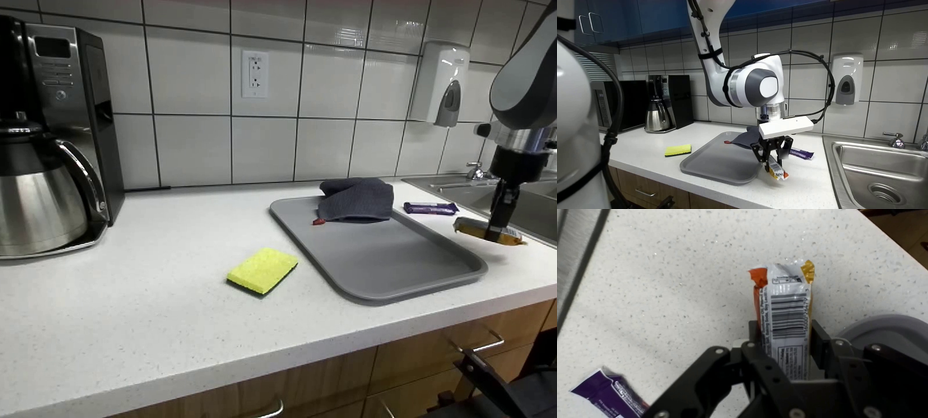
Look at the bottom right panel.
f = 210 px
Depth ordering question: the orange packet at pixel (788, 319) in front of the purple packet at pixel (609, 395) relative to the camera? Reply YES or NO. YES
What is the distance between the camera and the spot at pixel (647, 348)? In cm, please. 23.5 cm
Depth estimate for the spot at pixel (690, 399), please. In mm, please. 85 mm
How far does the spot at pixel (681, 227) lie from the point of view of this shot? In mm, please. 188 mm
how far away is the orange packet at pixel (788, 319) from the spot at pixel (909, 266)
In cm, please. 12.8 cm
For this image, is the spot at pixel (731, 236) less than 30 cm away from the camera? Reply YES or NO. YES
